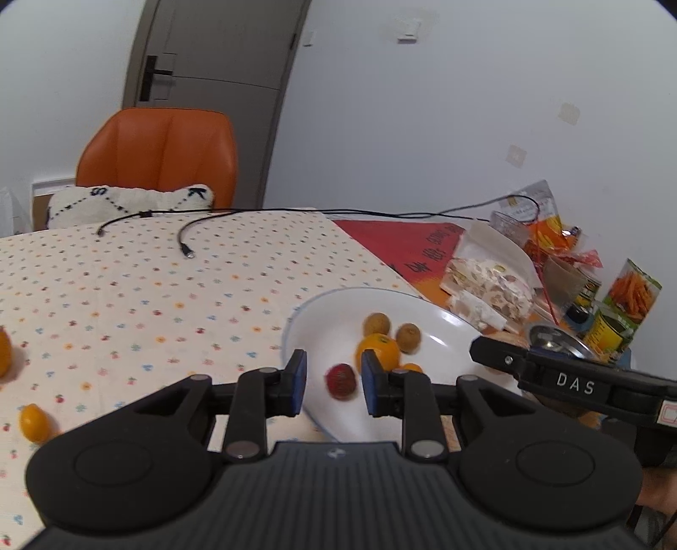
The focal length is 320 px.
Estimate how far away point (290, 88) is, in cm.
150.4
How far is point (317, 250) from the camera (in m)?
0.464
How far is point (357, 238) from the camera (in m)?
0.552
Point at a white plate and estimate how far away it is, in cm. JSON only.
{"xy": [325, 327], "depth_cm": 27.4}
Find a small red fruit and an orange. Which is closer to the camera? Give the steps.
Small red fruit: pixel (339, 379), depth ≈ 21.8 cm
Orange: pixel (384, 346), depth ≈ 24.7 cm
Compare the depths: 21.8 < 24.7
Answer: small red fruit
